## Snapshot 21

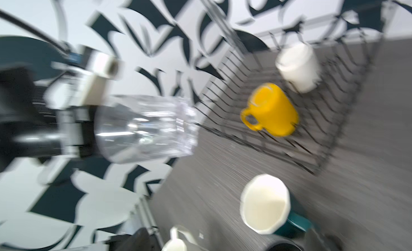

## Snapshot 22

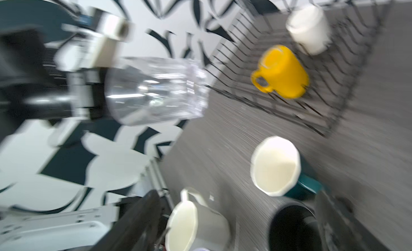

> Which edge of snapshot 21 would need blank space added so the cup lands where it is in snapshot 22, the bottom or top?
bottom
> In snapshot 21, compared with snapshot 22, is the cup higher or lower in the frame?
lower
